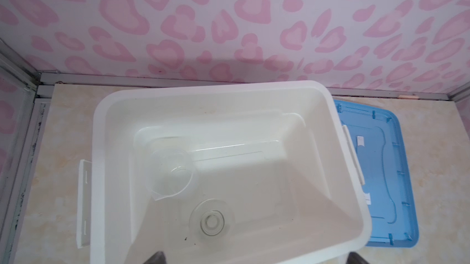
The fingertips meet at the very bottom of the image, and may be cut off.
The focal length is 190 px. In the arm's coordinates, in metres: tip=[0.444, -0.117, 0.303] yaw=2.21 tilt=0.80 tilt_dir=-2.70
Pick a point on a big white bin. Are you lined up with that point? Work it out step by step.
Big white bin: at (262, 137)
Where the gripper would land, going straight down: (223, 232)
Gap right in the image: about 0.075 m
Gap up in the image: about 0.181 m
Image right, in the arm's axes = (cos(yaw), sin(yaw)) = (cos(2.21), sin(2.21)) = (-0.597, 0.803)
Image up, in the arm's axes = (-sin(yaw), cos(yaw)) = (-0.803, -0.597)
Move = gap right * image right + gap up * image up = 0.075 * (-0.597, 0.803) + 0.181 * (-0.803, -0.597) = (-0.190, -0.048) m
New position = tip + move = (0.444, -0.117) + (-0.190, -0.048) = (0.254, -0.165) m
Length of the move = sqrt((-0.190)^2 + (-0.048)^2) = 0.196 m
Lined up (within 0.02 m)? 0.196 >= 0.02, so no
